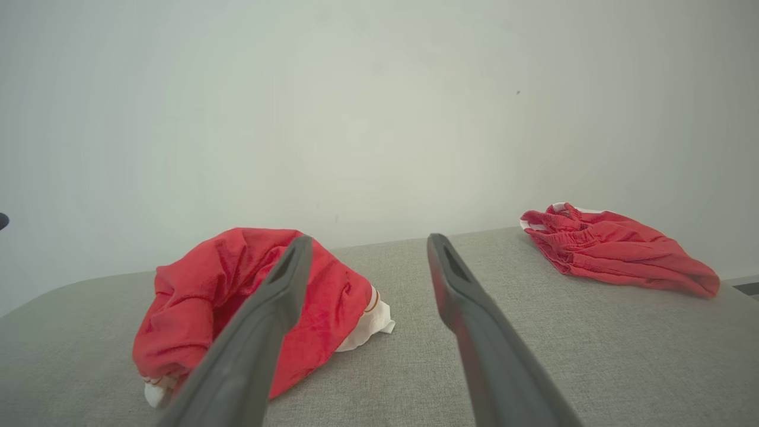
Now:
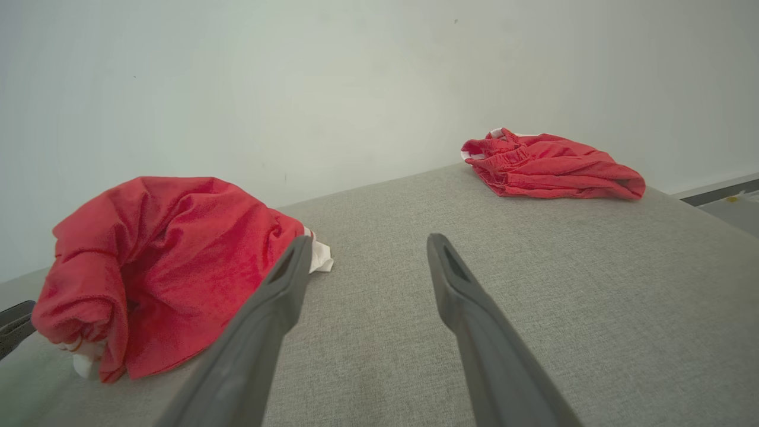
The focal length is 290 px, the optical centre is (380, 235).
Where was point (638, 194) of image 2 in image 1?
[712, 292]
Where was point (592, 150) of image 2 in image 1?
[659, 236]
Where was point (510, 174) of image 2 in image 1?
[575, 254]
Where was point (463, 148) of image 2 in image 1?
[523, 217]
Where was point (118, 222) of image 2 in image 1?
[221, 271]
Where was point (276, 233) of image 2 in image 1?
[347, 291]
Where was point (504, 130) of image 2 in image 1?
[567, 205]
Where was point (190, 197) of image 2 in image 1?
[278, 249]
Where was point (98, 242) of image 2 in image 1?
[203, 290]
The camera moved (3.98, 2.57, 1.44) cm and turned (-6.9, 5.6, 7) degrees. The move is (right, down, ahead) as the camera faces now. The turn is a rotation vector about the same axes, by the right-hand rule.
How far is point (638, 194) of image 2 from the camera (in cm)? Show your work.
Same point in image 1: (712, 292)
Lens distortion: too large to triangulate
Estimated depth ≈ 28.6 cm
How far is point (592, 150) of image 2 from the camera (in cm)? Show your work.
Same point in image 1: (659, 236)
Lens distortion: too large to triangulate
Estimated depth ≈ 36.2 cm
